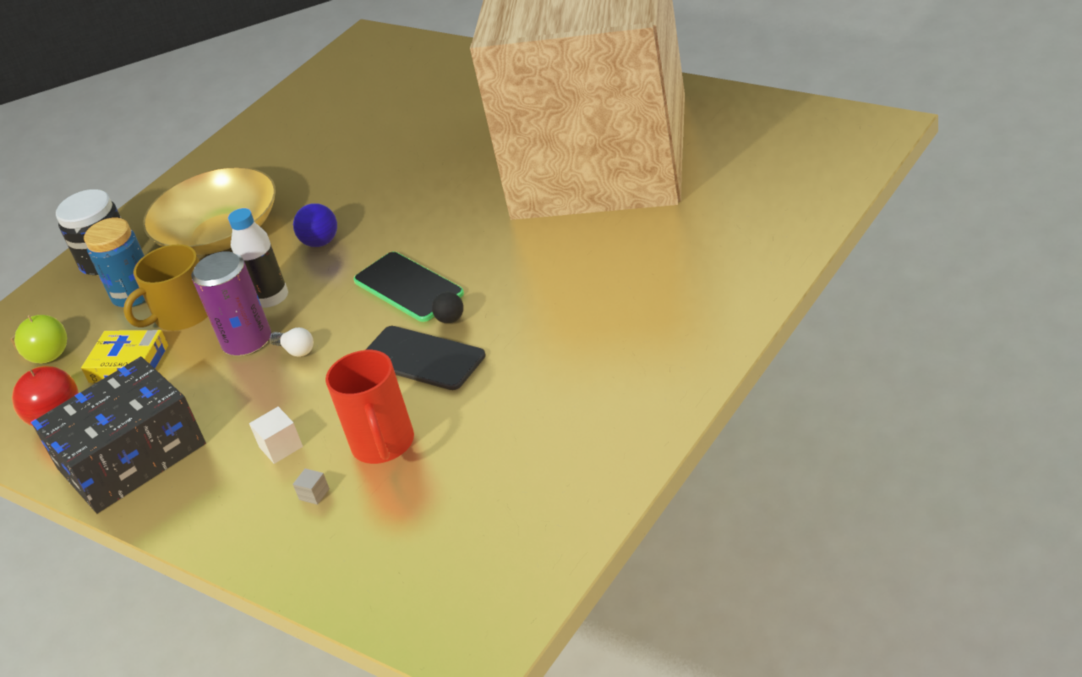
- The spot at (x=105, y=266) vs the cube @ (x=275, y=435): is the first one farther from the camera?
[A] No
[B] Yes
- B
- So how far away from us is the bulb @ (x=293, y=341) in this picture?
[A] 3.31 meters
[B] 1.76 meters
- B
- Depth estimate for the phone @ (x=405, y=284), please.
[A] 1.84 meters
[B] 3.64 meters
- A
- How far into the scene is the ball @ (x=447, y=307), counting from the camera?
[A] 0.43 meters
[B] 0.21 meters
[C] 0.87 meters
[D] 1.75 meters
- D
